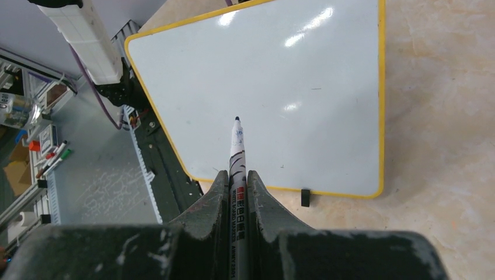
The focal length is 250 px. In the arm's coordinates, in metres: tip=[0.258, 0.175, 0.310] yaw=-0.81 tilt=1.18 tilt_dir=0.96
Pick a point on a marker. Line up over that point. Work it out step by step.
Marker: pixel (237, 186)
Where the gripper would land: (324, 198)
Gap right in the image ≈ 0.015 m, ignoring height (the point only appears left of the landing spot because of the viewpoint)
Gap up in the image ≈ -0.009 m, ignoring height (the point only appears above the landing spot because of the viewpoint)
Image right, in the arm's axes = (cos(yaw), sin(yaw)) = (cos(-0.81), sin(-0.81)) = (0.689, -0.724)
Image up, in the arm's axes = (-sin(yaw), cos(yaw)) = (0.724, 0.689)
Move = gap right * image right + gap up * image up = 0.015 * (0.689, -0.724) + (-0.009) * (0.724, 0.689) = (0.004, -0.017) m
Target = tip + move = (0.258, 0.175) + (0.004, -0.017) = (0.262, 0.158) m
Distance to move = sqrt(0.004^2 + (-0.017)^2) = 0.017 m
Already lined up (within 0.02 m)? 0.017 < 0.02, so yes
